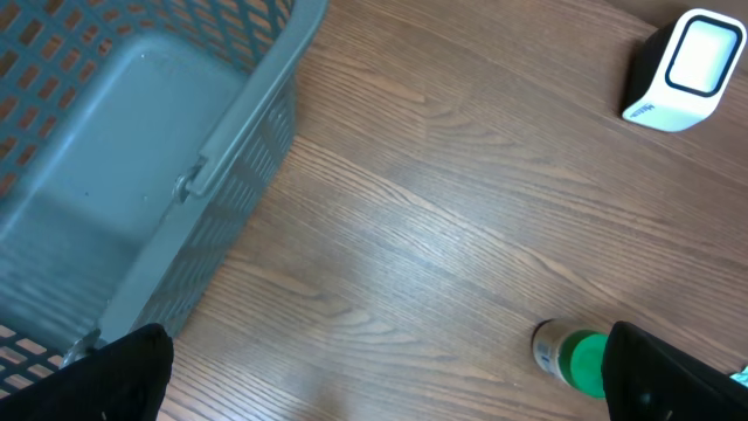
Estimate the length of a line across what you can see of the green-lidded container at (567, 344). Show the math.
Real span ≈ 6.3 cm
Edges: (563, 380), (586, 326)
Apparent span = √((586 - 563)² + (380 - 326)²) = 59 px
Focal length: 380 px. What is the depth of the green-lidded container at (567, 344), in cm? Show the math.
Depth = focal length × real span / apparent span = 380 × 6.3 / 59 = 40.6 cm
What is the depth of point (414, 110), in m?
0.49
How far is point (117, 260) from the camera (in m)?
0.44
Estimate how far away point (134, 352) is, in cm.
8.1
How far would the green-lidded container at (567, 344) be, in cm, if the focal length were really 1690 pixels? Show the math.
Depth = focal length × real span / apparent span = 1690 × 6.3 / 59 = 180.5 cm
